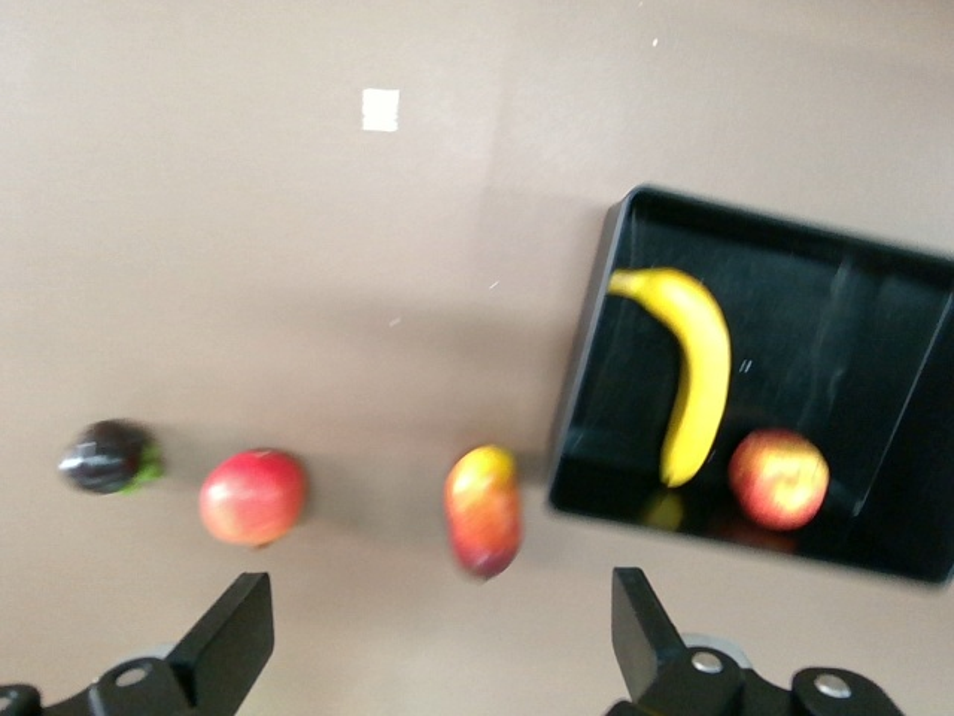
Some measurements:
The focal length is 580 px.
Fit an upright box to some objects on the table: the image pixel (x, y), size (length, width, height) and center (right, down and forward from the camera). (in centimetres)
1. purple eggplant: [111, 455]; [6.1, 5.0, 5.9]; [-30.5, 8.0, 49.4] cm

